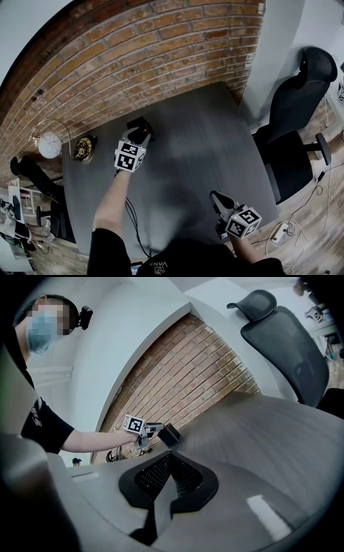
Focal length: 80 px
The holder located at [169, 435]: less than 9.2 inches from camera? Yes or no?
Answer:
no
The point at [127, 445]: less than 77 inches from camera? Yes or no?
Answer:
yes
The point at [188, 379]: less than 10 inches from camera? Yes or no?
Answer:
no
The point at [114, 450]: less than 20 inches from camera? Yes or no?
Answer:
no
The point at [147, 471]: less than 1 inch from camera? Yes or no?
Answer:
no
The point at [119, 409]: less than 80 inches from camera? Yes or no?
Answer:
yes
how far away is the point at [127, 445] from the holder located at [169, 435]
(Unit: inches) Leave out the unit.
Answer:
32.6
